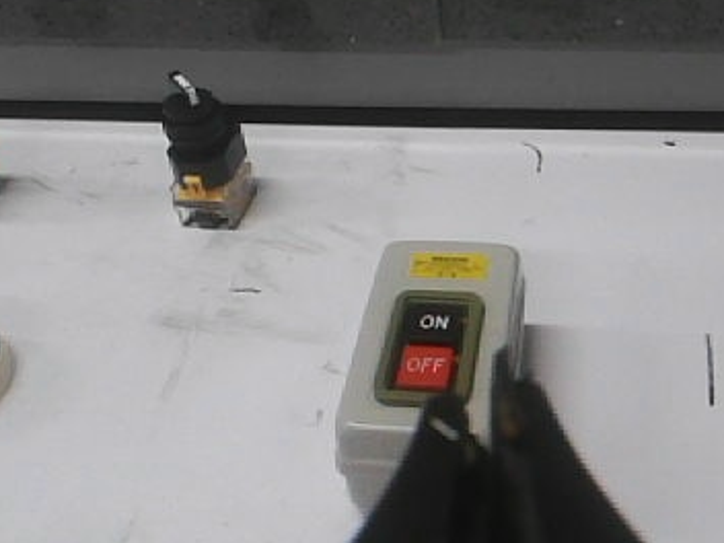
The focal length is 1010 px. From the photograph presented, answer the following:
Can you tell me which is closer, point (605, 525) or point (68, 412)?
point (605, 525)

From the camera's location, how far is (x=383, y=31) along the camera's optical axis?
1.666 feet

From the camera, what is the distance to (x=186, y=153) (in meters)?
0.483

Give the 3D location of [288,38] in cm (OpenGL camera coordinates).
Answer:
(-3.8, 12.1, -52.3)

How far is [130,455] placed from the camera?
1.345ft

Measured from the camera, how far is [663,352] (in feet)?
1.345

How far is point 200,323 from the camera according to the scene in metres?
0.460

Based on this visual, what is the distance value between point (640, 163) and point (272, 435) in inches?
9.17

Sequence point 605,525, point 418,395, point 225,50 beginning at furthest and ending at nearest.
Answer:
1. point 225,50
2. point 418,395
3. point 605,525

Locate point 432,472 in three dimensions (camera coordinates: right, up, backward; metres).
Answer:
(0.006, -0.018, -0.092)

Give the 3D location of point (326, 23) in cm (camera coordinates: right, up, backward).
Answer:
(-1.9, 12.6, -51.2)

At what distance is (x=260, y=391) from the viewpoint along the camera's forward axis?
425mm

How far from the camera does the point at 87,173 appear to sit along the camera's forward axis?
1.825ft

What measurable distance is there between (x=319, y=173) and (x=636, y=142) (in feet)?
0.548

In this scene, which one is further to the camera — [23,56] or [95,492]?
[23,56]

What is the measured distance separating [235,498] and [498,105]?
262 millimetres

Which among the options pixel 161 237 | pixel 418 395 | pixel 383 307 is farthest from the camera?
pixel 161 237

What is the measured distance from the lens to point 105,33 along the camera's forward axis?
0.547 metres

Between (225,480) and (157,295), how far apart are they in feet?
0.378

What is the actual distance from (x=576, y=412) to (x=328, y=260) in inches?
5.70

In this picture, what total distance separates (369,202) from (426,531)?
1.407ft

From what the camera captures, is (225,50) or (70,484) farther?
(225,50)

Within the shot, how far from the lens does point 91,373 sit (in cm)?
44.6
